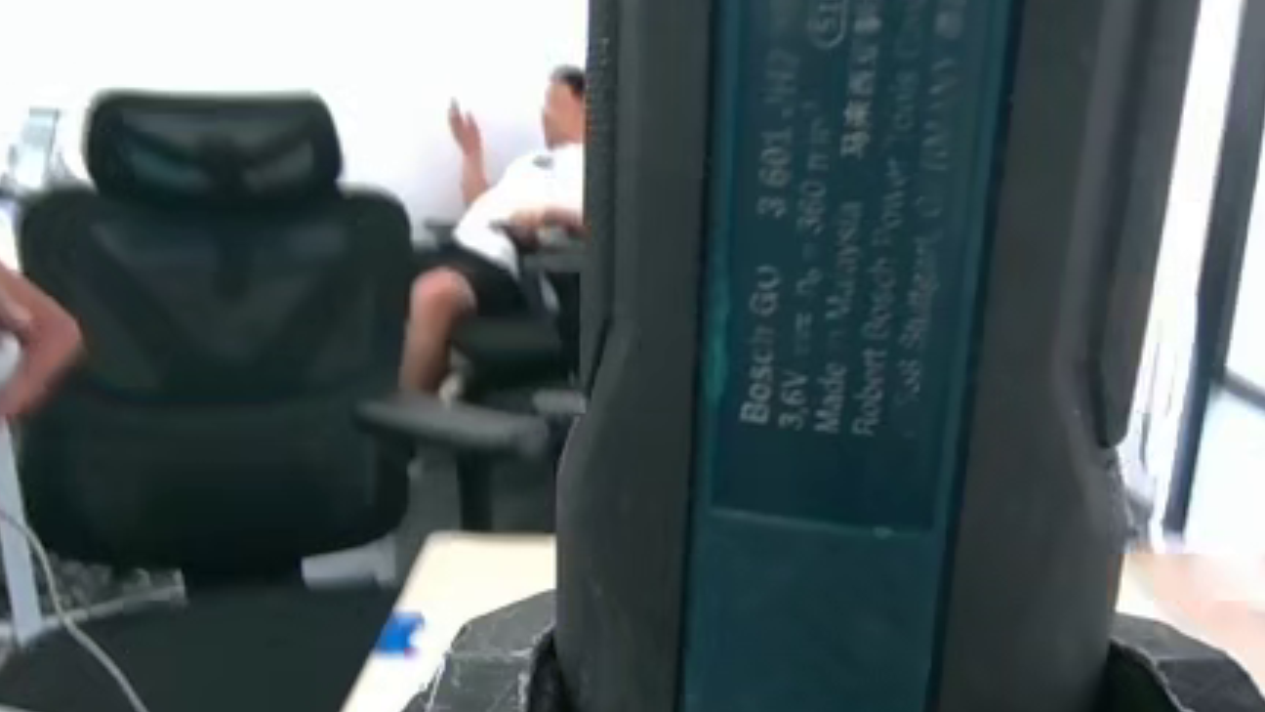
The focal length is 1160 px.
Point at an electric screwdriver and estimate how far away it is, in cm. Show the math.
Location: (838, 499)
Edge pixels: (564, 471), (1119, 501)
Span in the image = sqrt((1119 - 564)^2 + (501 - 471)^2) = 556 px
Real span: about 3.3 cm
Distance from the camera = focal length * real span / span in the image = 1160 * 3.3 / 556 = 6.9 cm
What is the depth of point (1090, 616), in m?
0.070
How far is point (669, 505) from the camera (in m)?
0.066
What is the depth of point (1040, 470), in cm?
6.4
